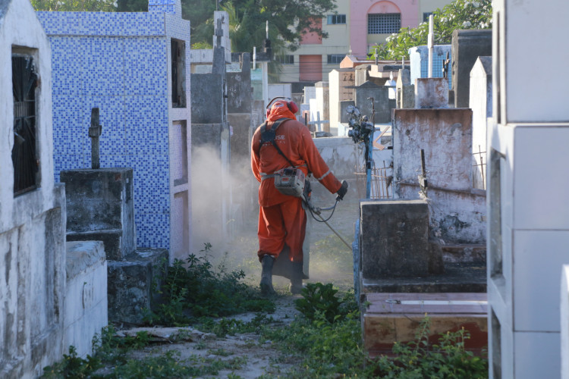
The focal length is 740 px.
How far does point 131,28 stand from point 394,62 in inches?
825

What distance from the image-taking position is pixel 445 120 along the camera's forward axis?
7406 mm

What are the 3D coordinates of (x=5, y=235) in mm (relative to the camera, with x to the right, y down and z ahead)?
(-1358, 224, 3605)

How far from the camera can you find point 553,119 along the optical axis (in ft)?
9.49

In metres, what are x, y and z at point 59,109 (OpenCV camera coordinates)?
(-2.34, -0.83, 7.70)

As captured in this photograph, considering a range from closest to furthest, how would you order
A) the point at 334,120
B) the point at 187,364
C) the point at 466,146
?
1. the point at 187,364
2. the point at 466,146
3. the point at 334,120

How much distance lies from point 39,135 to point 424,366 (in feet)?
8.43

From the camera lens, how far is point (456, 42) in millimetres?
13898

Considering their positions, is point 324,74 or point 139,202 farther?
point 324,74

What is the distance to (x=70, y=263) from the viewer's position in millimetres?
4785

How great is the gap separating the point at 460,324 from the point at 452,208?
10.2 ft

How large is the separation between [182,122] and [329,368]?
440 cm

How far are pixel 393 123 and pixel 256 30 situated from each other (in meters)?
28.4

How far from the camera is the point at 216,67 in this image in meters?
11.3

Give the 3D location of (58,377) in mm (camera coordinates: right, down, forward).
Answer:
(-1304, 1081, 4262)

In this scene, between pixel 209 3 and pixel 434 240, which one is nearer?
pixel 434 240

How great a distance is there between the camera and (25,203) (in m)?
3.86

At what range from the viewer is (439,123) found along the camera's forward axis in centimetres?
743

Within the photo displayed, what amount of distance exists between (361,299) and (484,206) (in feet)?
8.69

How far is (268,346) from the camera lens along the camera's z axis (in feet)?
18.4

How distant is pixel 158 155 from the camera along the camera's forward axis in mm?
7762

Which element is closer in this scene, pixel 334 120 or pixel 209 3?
pixel 334 120

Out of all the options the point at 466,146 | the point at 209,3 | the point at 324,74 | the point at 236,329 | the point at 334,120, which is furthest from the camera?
the point at 324,74
